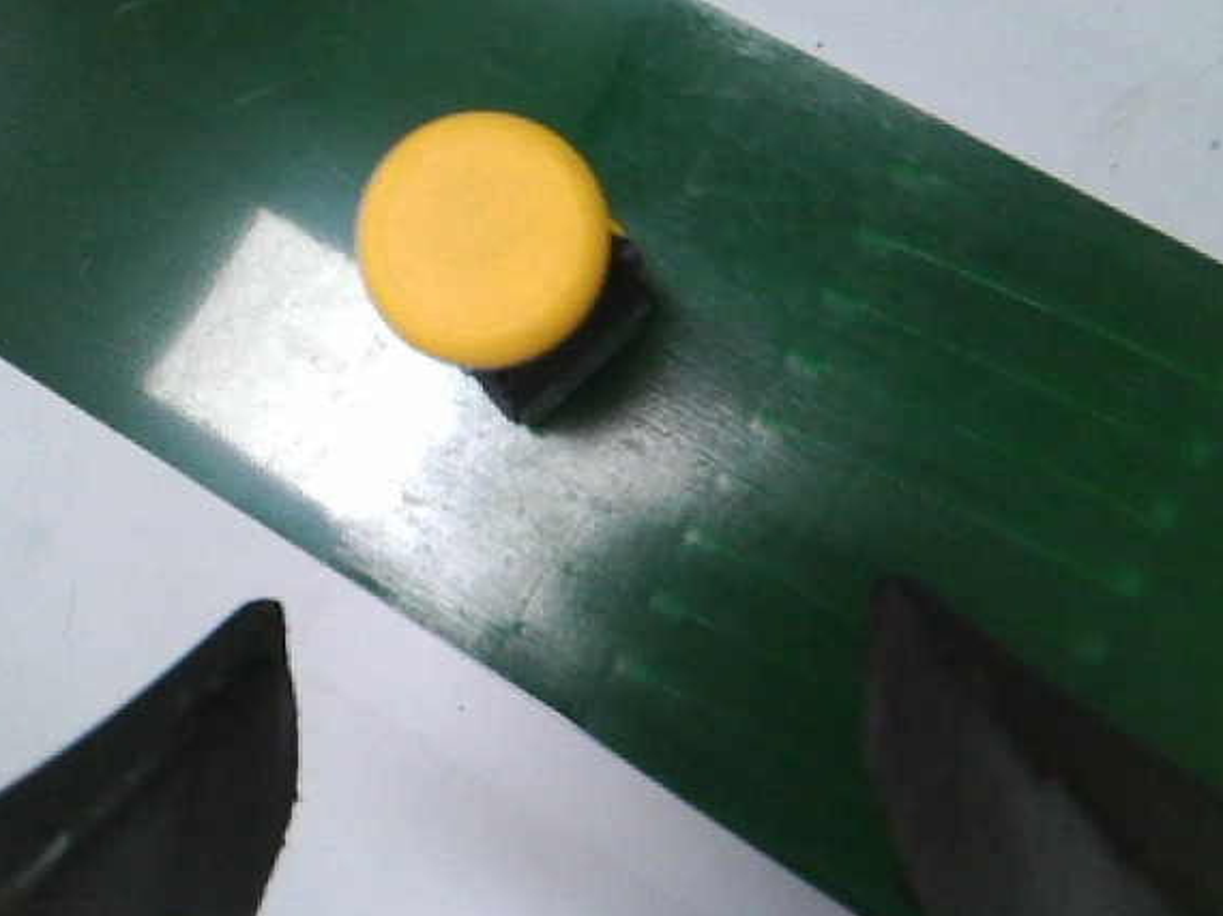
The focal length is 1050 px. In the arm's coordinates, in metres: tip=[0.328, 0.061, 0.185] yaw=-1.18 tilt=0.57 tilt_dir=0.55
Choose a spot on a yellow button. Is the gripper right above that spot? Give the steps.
Yellow button: at (483, 215)
Going straight down, the gripper lands at: (637, 636)
Gap right in the picture ≈ -0.015 m
Gap up in the picture ≈ 0.061 m
Picture right, in the arm's axes = (cos(yaw), sin(yaw)) = (cos(-1.18), sin(-1.18)) = (0.381, -0.925)
Picture up, in the arm's axes = (-sin(yaw), cos(yaw)) = (0.925, 0.381)
Move = gap right × picture right + gap up × picture up = -0.015 × (0.381, -0.925) + 0.061 × (0.925, 0.381) = (0.051, 0.037) m
Goal = tip + move = (0.328, 0.061) + (0.051, 0.037) = (0.379, 0.098) m
Distance to move = √(0.051² + 0.037²) = 0.063 m
Lined up (within 0.02 m)? 0.063 ≥ 0.02, so no
